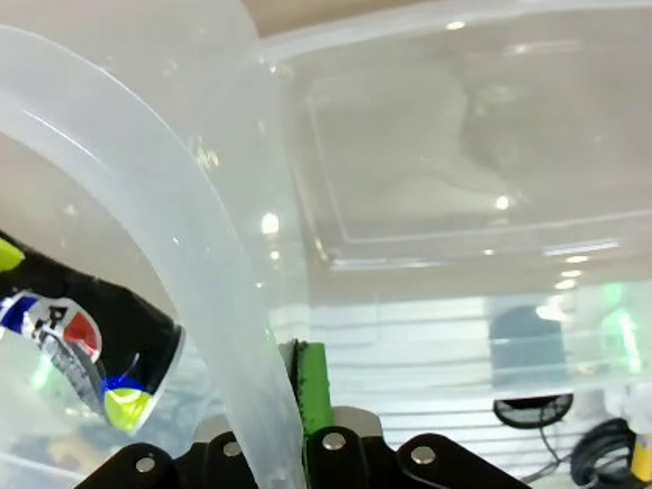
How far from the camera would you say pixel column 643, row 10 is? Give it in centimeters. 26.6
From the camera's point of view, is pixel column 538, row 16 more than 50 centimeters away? no
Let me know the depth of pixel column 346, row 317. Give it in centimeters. 42.0
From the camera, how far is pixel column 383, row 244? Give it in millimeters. 380
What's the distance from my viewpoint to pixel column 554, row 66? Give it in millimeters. 295
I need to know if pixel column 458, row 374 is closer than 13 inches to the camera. no
